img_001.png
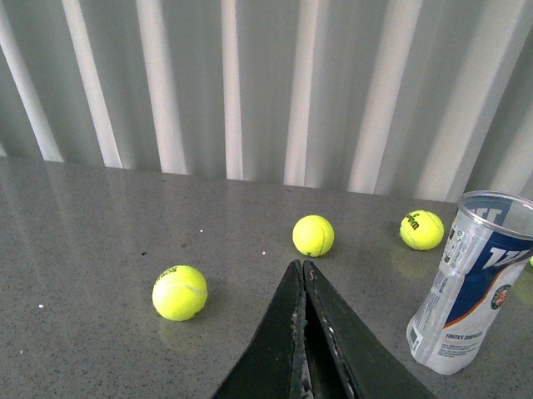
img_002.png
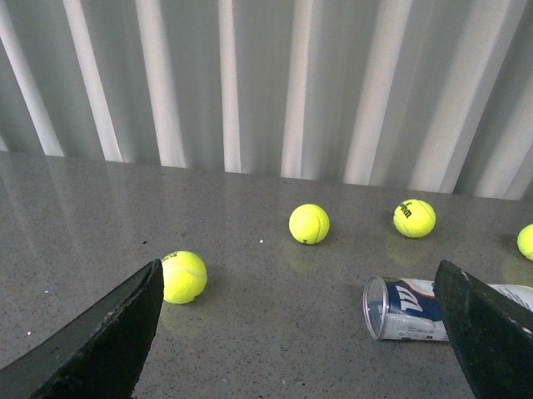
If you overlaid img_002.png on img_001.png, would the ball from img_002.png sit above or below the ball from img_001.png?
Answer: Above
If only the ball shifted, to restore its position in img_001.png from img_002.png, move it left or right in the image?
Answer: Left
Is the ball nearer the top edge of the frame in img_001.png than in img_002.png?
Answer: No
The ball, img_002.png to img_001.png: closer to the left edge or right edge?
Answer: Left edge
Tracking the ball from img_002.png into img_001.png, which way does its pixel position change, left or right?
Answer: Left
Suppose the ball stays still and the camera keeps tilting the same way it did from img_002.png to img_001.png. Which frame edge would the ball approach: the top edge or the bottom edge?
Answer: The bottom edge
